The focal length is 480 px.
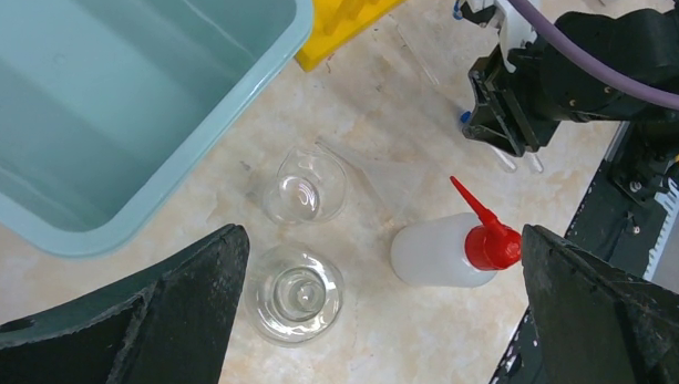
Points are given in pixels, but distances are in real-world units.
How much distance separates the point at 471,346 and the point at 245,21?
35.6cm

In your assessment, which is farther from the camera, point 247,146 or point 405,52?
point 405,52

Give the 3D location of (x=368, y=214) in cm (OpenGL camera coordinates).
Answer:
(2.8, -2.0, -45.2)

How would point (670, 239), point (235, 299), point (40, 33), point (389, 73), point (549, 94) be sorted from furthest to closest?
point (670, 239) → point (389, 73) → point (40, 33) → point (549, 94) → point (235, 299)

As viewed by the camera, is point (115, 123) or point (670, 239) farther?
point (670, 239)

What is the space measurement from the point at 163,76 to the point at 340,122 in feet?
0.521

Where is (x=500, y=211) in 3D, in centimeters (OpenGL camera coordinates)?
(17.1, -2.1, -49.7)

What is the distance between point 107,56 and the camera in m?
0.403

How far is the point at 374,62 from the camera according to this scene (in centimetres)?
48.0

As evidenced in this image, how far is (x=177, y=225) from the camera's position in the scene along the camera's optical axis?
0.400m

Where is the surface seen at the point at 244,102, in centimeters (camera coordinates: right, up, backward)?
(-5.5, 5.3, -28.4)

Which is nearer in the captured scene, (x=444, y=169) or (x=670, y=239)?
(x=444, y=169)

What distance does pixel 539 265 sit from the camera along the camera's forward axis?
0.418ft

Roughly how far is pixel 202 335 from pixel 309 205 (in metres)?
0.321

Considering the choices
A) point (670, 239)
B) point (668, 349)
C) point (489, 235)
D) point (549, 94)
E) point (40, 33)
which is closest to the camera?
point (668, 349)

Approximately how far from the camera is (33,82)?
38.4cm

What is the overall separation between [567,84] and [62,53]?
0.379 meters

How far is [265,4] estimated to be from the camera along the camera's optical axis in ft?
1.086

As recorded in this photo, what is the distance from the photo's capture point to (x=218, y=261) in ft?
0.415

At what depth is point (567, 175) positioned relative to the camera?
0.533 metres

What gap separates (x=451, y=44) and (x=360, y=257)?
0.256 metres

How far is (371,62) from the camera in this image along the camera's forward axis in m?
0.479

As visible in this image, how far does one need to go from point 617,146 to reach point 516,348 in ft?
0.939
